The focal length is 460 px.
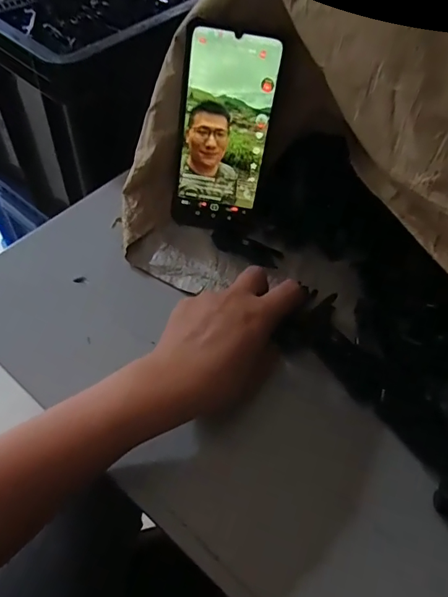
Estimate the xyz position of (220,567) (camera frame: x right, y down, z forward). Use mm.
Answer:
(-2, 172, 293)

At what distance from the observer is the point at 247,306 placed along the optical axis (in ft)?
1.05

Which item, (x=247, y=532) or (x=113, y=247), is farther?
(x=113, y=247)

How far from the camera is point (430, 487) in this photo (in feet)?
1.09

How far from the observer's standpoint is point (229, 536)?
0.30 meters

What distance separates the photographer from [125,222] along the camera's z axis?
41.6 centimetres

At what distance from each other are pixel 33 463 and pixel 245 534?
0.479 feet

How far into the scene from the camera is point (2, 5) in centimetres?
58.6

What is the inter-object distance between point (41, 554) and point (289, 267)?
1.070 feet

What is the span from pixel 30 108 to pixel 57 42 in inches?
3.89

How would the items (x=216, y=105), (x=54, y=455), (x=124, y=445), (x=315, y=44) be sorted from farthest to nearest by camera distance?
1. (x=216, y=105)
2. (x=315, y=44)
3. (x=124, y=445)
4. (x=54, y=455)

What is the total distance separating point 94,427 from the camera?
269mm

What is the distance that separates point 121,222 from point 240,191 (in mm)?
112

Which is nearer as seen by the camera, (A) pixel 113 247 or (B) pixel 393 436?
(B) pixel 393 436

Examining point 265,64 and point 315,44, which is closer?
point 315,44

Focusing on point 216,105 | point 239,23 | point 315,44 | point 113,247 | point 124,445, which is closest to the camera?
point 124,445

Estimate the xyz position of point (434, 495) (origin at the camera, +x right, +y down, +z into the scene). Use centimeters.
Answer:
(15.1, 14.1, 32.8)

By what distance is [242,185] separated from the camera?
1.364 ft

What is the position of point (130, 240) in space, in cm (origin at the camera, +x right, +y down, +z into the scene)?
(-8.4, -5.2, 41.1)

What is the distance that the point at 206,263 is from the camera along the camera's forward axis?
0.42 m

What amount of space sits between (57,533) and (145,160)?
1.104 feet

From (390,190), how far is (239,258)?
0.15 meters

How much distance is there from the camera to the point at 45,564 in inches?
15.16
